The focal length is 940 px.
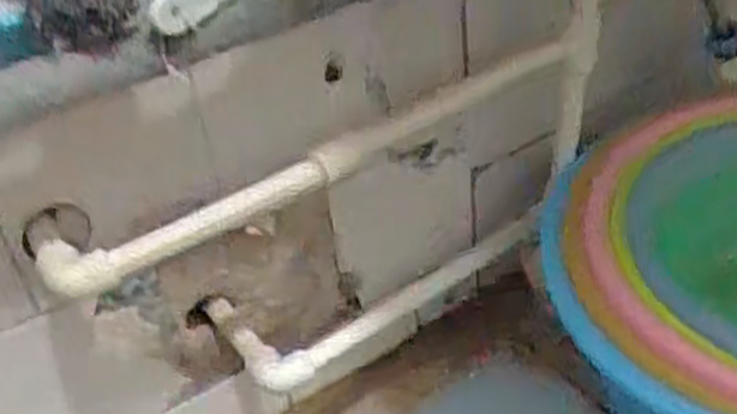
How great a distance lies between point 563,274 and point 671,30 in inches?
9.30

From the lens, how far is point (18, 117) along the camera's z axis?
61.5cm

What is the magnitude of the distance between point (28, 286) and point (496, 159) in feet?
1.452

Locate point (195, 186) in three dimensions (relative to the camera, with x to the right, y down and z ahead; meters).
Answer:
(-0.117, -0.013, 0.663)

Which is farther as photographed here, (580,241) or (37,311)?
(580,241)

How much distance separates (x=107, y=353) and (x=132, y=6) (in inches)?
12.19

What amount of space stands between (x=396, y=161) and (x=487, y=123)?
8.9cm

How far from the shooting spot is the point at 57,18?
56.8 cm

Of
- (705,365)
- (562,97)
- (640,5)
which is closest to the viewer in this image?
(705,365)

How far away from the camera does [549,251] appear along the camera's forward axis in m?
0.804

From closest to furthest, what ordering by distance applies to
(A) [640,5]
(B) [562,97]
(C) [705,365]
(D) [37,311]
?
(C) [705,365] < (D) [37,311] < (A) [640,5] < (B) [562,97]

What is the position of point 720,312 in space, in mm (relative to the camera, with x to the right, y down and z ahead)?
(339, 101, 865)

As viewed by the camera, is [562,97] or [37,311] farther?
[562,97]

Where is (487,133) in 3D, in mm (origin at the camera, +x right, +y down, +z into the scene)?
(110, -66, 854)

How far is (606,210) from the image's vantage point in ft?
2.590

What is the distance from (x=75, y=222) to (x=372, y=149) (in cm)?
22.3

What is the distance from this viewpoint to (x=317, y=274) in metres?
0.816

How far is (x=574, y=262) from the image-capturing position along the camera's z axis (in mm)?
806

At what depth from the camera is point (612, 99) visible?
879 millimetres

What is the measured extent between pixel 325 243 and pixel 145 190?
6.55 inches

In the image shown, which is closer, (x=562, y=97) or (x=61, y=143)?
(x=61, y=143)

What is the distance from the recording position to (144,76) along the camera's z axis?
59.6 centimetres

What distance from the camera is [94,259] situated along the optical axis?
2.068ft
